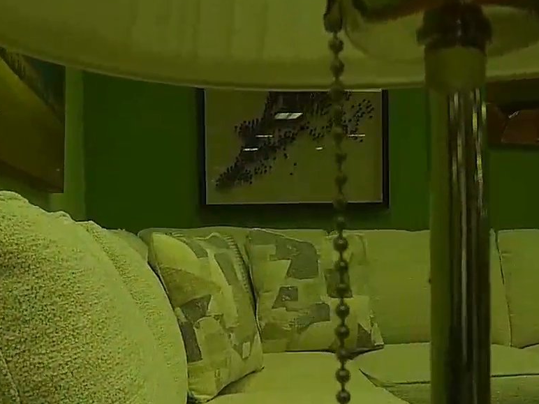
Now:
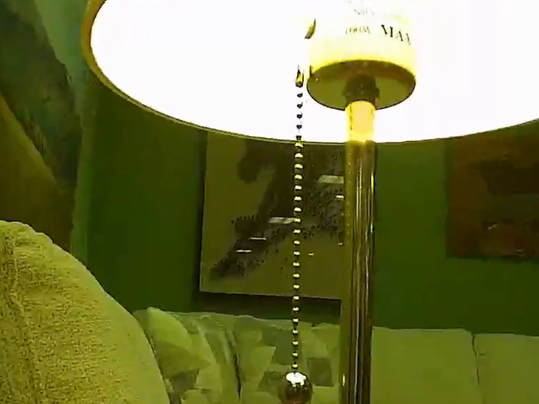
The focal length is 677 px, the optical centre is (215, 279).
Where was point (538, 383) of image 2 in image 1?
out of view
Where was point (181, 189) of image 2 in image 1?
[179, 94]
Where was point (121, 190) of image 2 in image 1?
[116, 102]
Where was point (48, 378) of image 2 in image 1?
[20, 381]
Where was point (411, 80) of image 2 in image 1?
out of view
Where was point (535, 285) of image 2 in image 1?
out of view
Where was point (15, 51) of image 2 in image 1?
out of view
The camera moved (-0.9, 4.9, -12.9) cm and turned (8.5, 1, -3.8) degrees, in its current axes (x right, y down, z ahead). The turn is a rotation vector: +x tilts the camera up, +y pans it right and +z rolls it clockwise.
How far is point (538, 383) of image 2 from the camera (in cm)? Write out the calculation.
Same point in image 1: out of view, so can't triangulate
Estimated depth ≈ 267.2 cm
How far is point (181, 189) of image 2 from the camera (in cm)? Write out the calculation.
Same point in image 1: (179, 94)
Lens distortion: small
Without the rotation = (179, 94) rotated by (-8.5, -1, 3.8) degrees = (177, 196)
Parallax in y = 196 - 189 = 7 px, too small to triangulate
Estimated depth ≈ 293.0 cm
